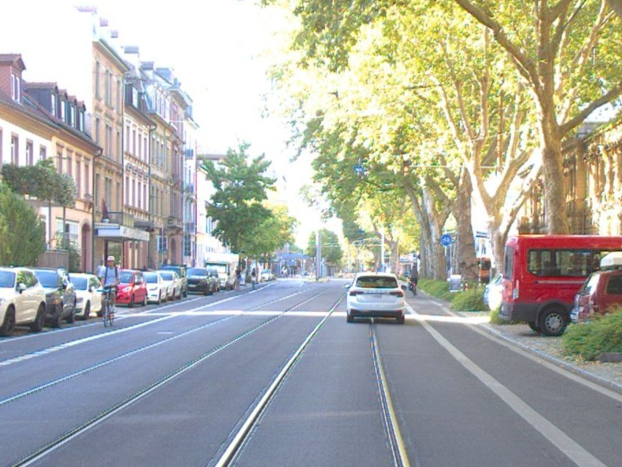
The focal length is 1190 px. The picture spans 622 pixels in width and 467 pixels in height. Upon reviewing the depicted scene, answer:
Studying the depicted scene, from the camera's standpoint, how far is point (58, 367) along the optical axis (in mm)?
19068

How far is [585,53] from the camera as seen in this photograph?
4464 centimetres

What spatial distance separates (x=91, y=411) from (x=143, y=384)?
2.99 metres

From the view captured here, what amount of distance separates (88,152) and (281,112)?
12762mm

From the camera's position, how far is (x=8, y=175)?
5338cm

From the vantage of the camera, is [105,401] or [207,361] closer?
[105,401]

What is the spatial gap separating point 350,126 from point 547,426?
50030mm

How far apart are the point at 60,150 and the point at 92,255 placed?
9.80 m

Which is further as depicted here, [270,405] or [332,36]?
[332,36]

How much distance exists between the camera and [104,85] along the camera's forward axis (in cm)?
7663

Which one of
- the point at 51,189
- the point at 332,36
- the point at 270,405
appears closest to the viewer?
the point at 270,405

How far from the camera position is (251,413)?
13.0 meters

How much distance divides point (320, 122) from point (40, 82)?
17.7 metres

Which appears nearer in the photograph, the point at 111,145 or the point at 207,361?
the point at 207,361

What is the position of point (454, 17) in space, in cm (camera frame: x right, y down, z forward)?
(477, -683, 3952)

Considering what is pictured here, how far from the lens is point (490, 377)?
1782 cm

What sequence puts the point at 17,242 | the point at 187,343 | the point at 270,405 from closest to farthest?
1. the point at 270,405
2. the point at 187,343
3. the point at 17,242

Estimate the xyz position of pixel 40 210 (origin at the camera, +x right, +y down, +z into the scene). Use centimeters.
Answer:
(-1344, -109, 6019)

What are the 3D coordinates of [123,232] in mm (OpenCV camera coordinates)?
(-11363, -43, 72905)

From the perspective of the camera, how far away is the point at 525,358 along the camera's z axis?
2230 cm

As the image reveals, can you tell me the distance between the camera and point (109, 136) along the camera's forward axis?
260 feet

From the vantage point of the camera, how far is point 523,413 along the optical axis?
13213 mm

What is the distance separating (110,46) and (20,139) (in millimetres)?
23937
